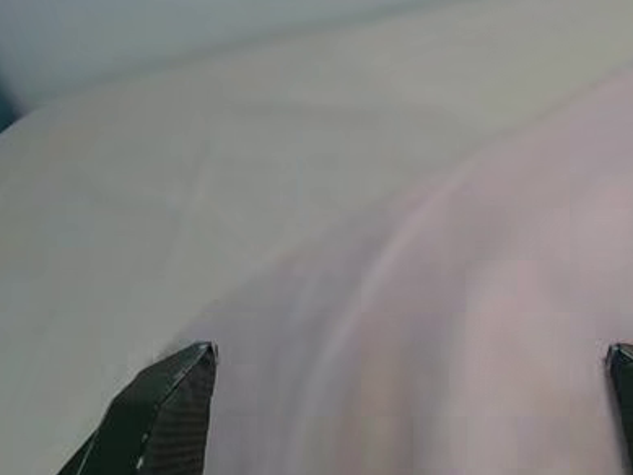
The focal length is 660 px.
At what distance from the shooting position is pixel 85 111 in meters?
0.837

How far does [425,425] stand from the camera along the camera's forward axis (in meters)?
0.108

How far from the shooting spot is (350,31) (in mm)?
818

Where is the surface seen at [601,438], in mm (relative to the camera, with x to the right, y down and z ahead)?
(44, 31, 98)

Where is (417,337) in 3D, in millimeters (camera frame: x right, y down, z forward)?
(19, 19, 123)

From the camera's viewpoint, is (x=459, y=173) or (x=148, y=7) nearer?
(x=459, y=173)

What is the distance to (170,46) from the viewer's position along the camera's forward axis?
33.10 inches

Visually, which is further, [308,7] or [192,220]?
[308,7]

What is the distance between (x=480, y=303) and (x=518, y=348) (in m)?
0.012

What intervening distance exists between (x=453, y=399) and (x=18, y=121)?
0.890m

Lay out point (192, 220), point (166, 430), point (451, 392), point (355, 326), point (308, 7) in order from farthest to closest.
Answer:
point (308, 7) → point (192, 220) → point (355, 326) → point (451, 392) → point (166, 430)

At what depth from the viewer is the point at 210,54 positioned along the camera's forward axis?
84.2 centimetres

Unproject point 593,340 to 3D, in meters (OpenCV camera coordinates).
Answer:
(0.047, 0.017, 0.107)

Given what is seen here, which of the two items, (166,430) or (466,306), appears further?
(466,306)

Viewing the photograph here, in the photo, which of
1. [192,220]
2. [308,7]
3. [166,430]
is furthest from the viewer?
[308,7]

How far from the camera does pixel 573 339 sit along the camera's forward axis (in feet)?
0.355

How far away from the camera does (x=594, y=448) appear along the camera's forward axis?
9.7cm

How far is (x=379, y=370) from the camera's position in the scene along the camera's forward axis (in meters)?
0.125

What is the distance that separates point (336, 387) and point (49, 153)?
0.732 meters

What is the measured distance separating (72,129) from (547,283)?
0.785m

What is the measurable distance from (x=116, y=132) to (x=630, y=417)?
2.454 feet

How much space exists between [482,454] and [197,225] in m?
0.458

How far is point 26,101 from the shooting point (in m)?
0.887
